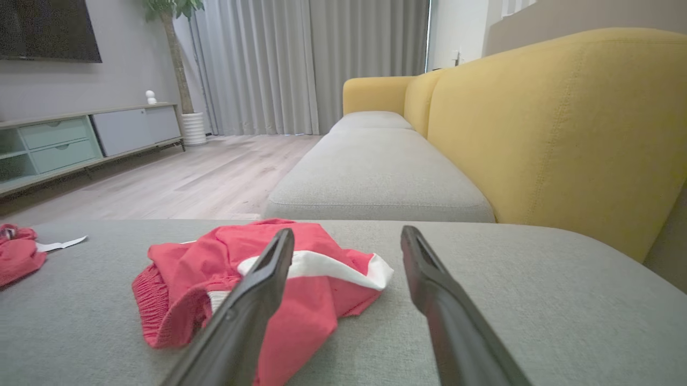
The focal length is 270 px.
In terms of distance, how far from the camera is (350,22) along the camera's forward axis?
306.7 cm

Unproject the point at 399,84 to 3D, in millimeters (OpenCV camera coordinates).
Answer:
(522, -1236, 2500)

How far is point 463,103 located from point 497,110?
276mm

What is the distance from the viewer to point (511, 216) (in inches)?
23.11

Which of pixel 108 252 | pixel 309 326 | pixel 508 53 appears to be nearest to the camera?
pixel 309 326

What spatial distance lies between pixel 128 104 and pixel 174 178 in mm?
1263

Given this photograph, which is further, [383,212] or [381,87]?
[381,87]

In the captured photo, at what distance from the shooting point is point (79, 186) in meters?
1.871

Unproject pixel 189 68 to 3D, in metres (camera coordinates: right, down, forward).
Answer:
(-1.921, -1.819, 3.242)

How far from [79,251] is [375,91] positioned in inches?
103.17

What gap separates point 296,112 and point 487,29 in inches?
100.25

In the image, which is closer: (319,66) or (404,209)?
(404,209)

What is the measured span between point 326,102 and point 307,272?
11.770 ft

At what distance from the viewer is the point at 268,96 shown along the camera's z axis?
11.419 ft

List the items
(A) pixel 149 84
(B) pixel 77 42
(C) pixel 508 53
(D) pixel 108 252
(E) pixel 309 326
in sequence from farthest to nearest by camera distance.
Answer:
(A) pixel 149 84 > (B) pixel 77 42 > (C) pixel 508 53 > (D) pixel 108 252 > (E) pixel 309 326

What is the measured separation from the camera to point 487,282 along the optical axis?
0.289 metres

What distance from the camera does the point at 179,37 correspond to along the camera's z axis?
306.8 cm

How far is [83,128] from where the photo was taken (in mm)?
1782

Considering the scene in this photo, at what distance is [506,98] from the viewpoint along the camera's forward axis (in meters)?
0.615

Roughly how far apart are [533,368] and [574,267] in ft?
0.635

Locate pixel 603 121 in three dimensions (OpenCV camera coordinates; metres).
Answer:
(0.448, -0.161, 0.439)

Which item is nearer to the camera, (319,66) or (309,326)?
(309,326)

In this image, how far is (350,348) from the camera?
0.706 ft
